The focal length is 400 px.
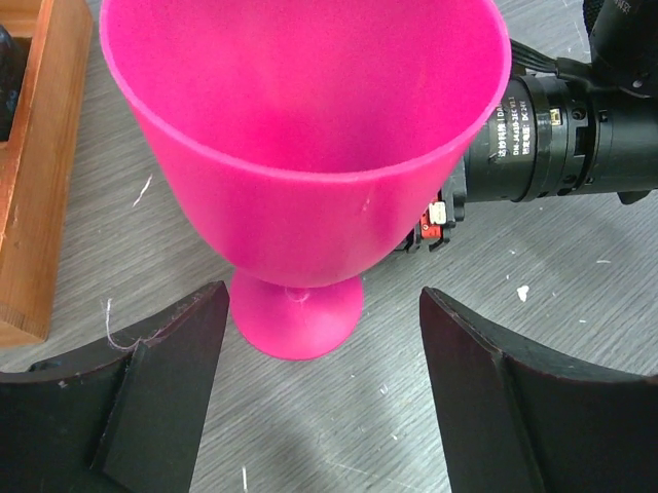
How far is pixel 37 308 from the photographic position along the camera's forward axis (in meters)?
0.20

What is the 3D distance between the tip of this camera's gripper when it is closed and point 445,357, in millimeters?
51

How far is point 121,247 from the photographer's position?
23.0 centimetres

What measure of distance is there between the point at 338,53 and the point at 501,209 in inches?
7.21

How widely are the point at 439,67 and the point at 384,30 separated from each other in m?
0.02

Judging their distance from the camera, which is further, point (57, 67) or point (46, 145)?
point (57, 67)

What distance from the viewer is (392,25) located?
4.66 inches

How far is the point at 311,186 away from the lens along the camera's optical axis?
0.07 meters

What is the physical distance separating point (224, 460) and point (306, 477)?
0.04 metres

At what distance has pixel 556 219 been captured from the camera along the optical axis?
271 mm

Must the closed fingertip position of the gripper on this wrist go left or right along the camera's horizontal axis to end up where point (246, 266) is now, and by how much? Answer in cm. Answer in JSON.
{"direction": "left", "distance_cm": 2.2}

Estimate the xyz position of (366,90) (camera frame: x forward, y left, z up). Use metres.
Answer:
(0.136, -0.013, 0.053)

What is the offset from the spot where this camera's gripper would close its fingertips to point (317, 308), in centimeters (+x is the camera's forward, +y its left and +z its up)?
(6.5, 0.4, -1.5)

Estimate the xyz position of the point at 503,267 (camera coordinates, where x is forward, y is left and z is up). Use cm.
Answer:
(25.0, -10.8, -1.2)

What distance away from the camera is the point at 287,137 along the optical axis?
0.16 metres

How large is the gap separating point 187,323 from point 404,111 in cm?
9.2

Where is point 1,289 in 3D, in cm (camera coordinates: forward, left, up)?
(17.0, 14.0, -1.8)

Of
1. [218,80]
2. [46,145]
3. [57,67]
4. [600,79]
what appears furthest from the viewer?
[57,67]

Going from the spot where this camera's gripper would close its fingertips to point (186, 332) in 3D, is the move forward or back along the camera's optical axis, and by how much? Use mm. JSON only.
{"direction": "back", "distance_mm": 44}

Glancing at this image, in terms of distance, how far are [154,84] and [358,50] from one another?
6.4 cm

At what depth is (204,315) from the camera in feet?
0.40

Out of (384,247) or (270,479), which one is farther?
(270,479)

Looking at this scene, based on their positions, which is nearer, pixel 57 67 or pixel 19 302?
pixel 19 302

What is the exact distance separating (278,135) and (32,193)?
140 mm

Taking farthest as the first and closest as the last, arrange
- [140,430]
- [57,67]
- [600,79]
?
[57,67] → [600,79] → [140,430]

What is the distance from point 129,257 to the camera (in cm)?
22.7

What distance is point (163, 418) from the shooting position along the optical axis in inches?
3.62
